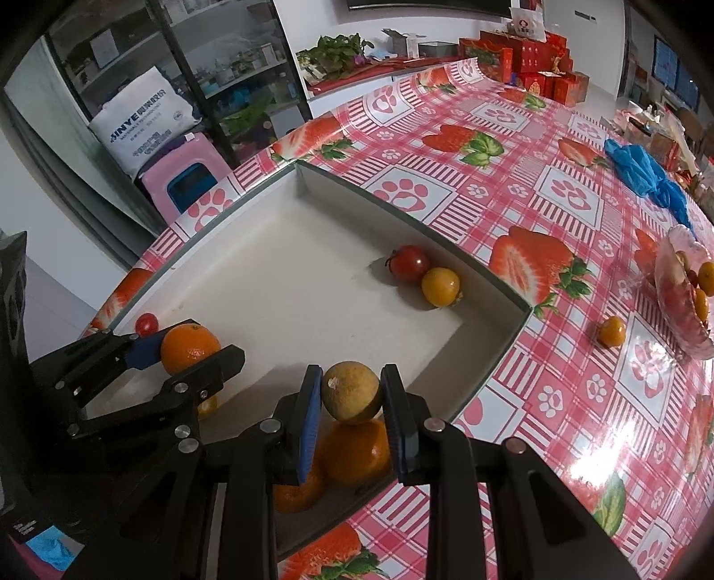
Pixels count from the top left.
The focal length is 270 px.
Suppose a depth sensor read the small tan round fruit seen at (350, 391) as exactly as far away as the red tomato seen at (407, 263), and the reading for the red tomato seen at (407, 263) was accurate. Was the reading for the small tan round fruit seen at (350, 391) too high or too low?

Too high.

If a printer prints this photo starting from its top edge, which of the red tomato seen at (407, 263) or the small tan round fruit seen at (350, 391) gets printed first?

The red tomato.

